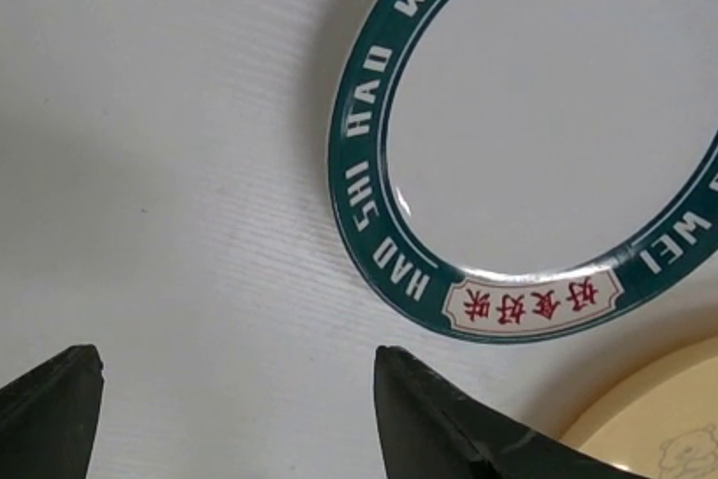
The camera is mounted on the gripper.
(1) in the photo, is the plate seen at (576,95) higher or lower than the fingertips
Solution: Higher
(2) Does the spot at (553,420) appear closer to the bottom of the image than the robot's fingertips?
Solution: Yes
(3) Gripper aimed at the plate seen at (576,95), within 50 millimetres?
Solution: No
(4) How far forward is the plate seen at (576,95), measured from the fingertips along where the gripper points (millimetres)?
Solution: 123
